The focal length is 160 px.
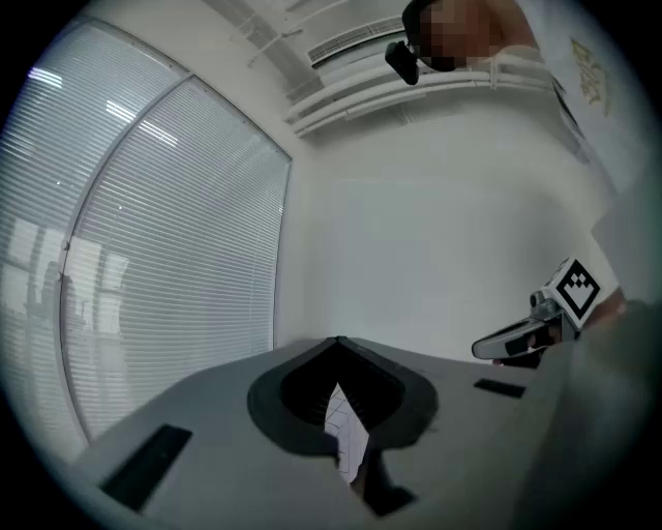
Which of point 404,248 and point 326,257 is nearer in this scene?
point 404,248

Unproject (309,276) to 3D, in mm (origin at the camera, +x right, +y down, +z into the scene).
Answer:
(-177, 103, 1210)

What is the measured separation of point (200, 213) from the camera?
0.611 m

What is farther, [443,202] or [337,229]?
[337,229]

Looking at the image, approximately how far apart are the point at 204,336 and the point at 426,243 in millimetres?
1307

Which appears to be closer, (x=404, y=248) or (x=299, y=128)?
(x=404, y=248)

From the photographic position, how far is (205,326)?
585 millimetres

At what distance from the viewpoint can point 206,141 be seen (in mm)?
598

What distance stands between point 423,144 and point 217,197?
1550 millimetres

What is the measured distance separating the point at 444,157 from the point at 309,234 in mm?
1255

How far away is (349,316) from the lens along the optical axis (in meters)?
1.000

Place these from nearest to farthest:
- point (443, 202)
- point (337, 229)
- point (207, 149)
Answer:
point (207, 149)
point (443, 202)
point (337, 229)

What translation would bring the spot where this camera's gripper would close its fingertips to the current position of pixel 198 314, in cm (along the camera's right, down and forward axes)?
(-62.3, 17.8, 45.7)

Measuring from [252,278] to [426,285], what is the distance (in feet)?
3.368

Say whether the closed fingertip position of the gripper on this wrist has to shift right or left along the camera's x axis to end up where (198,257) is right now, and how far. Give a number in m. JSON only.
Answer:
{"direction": "left", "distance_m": 0.636}

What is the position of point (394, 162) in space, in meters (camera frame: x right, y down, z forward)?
(0.507, -0.831, 1.092)

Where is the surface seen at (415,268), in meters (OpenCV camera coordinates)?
(0.502, 0.029, 0.881)

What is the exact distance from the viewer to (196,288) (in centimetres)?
57.6

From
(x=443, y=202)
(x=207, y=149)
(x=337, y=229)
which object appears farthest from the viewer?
(x=337, y=229)

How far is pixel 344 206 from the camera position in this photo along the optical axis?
1212mm

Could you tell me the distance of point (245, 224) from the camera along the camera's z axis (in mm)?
850

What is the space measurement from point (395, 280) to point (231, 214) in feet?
3.411

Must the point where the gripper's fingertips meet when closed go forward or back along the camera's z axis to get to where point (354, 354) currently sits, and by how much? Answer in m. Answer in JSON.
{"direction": "back", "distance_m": 0.028}

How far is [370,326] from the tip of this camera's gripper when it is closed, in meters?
0.909

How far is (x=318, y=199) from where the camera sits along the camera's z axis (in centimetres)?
136.4

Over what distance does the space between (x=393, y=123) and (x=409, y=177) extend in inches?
30.47

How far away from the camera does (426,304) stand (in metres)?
0.805
